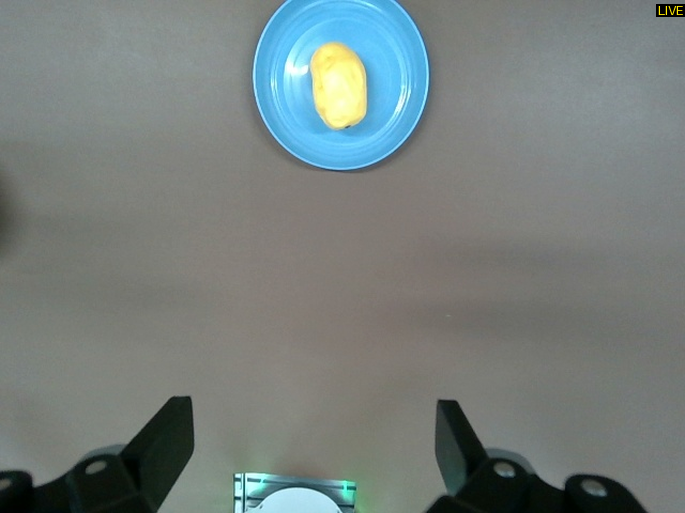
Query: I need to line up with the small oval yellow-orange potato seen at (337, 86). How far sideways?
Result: right by 6 mm
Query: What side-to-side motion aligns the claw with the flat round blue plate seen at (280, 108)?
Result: left by 62 mm
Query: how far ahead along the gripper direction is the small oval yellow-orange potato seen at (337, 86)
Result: approx. 304 mm
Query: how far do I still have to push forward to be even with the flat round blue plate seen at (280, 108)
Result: approx. 350 mm
